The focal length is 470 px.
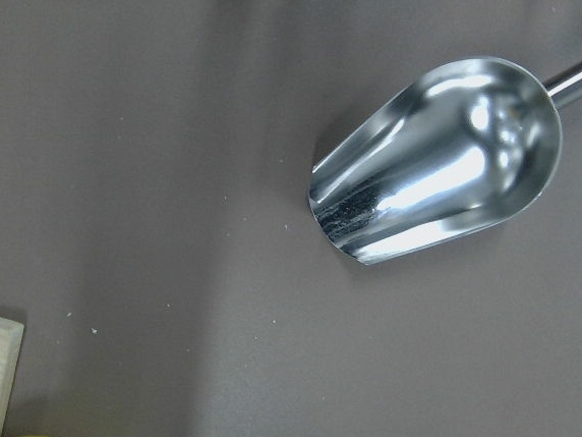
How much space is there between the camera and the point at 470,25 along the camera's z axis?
0.999ft

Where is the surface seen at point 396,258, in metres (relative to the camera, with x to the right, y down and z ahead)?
(0.069, 0.026, 0.311)

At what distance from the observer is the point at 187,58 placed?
30.1cm

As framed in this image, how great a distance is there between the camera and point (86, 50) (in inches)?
11.79

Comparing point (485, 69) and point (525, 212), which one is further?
point (525, 212)

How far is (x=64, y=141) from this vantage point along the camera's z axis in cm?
30.2

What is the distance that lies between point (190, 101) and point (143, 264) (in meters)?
0.110

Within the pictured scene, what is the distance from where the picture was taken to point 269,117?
30.4 centimetres

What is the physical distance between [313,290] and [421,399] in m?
0.104

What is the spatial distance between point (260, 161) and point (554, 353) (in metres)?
0.234

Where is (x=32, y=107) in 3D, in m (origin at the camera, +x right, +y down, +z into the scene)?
(-0.166, -0.071, 0.300)

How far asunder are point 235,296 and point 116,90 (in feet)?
0.505

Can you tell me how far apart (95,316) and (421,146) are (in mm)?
235

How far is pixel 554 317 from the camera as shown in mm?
315

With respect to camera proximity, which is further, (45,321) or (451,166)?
(45,321)

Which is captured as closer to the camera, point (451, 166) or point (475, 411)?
point (451, 166)

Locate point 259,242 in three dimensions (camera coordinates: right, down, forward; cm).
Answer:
(-2.0, 1.6, 30.8)

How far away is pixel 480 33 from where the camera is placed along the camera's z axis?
30.5 centimetres

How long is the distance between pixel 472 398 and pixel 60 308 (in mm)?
281

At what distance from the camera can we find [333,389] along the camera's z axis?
0.314 m

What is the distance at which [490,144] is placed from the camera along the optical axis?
28.4 centimetres
